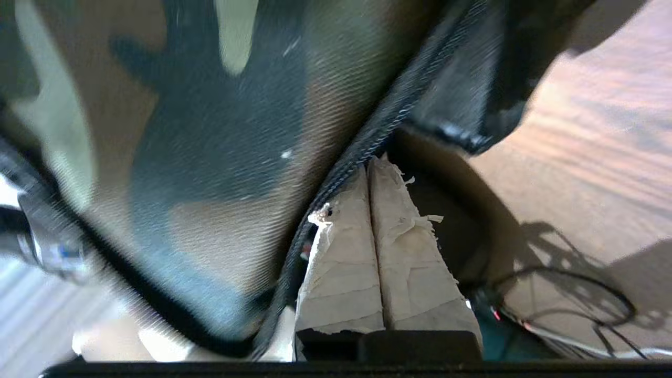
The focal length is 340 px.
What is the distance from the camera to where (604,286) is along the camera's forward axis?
1.733ft

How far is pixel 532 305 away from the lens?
2.424ft

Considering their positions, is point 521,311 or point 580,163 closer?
point 580,163

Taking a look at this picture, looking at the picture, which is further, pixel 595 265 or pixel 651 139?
pixel 595 265

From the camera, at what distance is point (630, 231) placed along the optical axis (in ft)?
1.350

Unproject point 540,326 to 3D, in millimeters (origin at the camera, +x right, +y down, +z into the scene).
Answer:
(481, 320, 794)

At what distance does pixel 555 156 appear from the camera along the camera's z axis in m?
0.396

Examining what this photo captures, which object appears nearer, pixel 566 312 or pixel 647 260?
pixel 647 260

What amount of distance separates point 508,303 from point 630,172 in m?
0.554

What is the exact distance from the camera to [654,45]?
0.813ft

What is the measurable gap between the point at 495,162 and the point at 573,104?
0.515 ft

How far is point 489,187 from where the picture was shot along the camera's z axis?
53.7cm

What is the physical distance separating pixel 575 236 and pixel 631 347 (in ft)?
1.006

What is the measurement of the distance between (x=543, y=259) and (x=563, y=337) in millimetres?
306

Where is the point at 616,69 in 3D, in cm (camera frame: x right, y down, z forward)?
(23.2, -10.2, 27.8)

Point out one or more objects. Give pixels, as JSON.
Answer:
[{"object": "lid", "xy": [209, 130]}]

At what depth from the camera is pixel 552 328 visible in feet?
2.495

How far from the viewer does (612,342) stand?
63.3cm
